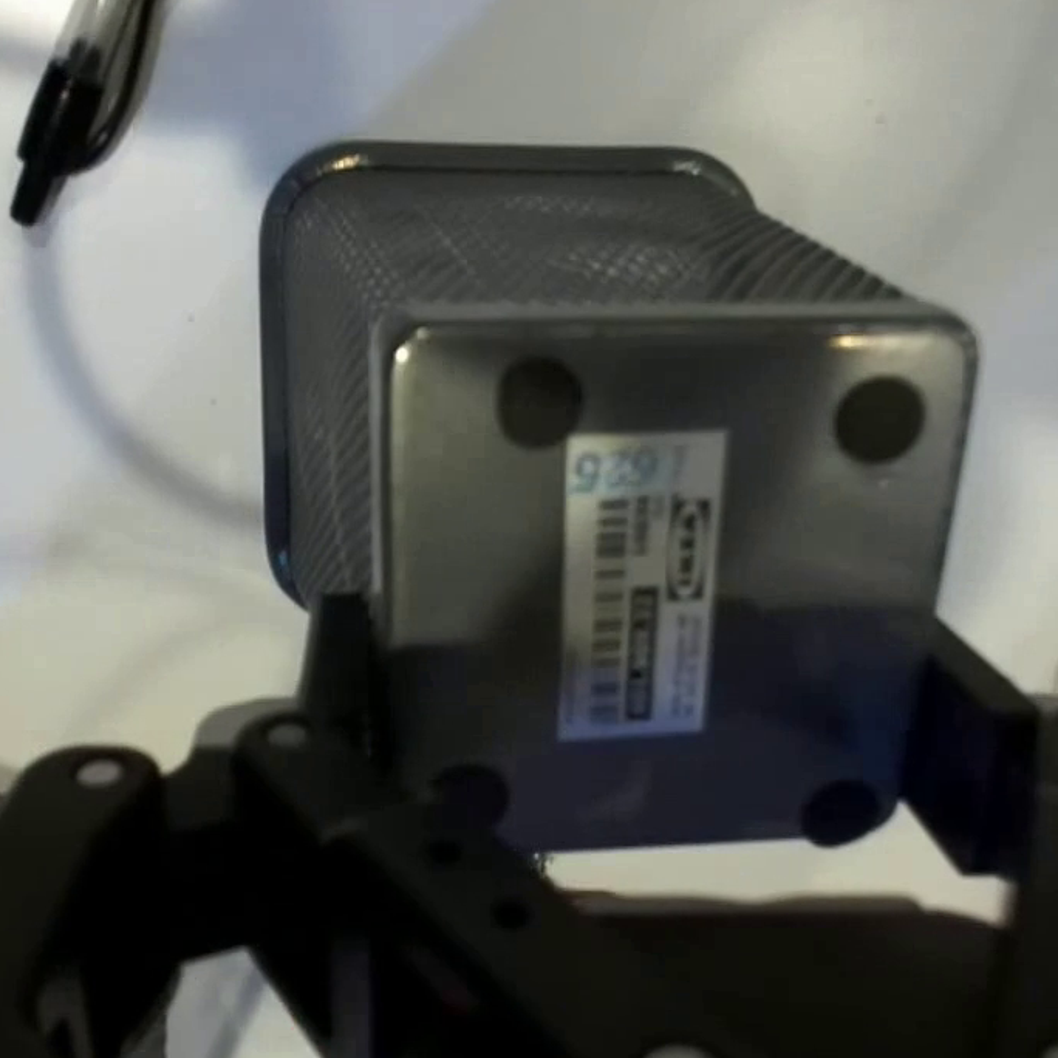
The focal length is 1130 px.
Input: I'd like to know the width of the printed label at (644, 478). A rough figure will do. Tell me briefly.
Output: It measures about 2 centimetres.
